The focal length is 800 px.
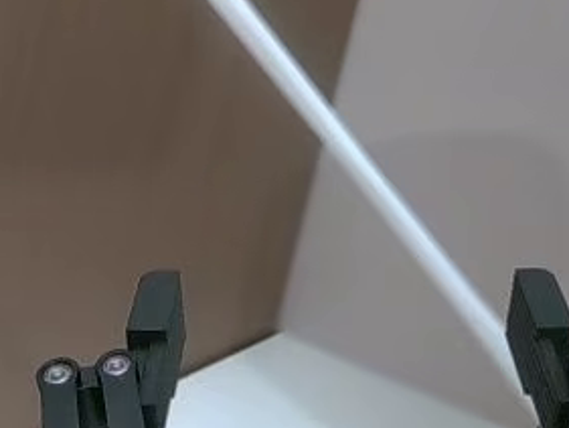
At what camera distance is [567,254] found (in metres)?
0.648

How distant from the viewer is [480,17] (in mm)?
648

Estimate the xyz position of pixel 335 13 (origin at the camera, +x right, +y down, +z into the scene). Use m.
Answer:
(0.045, -0.177, 0.689)

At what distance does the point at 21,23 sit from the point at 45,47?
2.2 cm

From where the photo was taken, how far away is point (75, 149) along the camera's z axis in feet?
1.529

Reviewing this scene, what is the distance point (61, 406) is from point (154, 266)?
1.390 feet

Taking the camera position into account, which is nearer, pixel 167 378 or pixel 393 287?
pixel 167 378

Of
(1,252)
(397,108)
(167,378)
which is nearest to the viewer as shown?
(167,378)

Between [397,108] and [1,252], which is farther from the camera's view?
[397,108]

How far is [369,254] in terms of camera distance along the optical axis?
75.9 centimetres

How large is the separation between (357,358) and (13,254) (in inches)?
16.52

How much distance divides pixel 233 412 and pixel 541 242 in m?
0.280

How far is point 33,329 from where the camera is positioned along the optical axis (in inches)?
19.02

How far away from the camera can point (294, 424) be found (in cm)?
64.0

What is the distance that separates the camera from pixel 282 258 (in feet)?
2.447

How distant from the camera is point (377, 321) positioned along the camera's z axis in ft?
2.530

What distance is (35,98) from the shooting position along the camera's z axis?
428 mm

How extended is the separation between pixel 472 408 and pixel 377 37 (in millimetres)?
354

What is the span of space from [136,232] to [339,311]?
0.298 meters

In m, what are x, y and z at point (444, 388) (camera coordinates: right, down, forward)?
(0.150, 0.160, 0.761)

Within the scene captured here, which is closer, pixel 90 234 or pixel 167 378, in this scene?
pixel 167 378

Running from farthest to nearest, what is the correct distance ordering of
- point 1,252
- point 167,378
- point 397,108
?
point 397,108
point 1,252
point 167,378

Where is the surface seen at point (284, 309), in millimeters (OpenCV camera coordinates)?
(1, 90, 790)
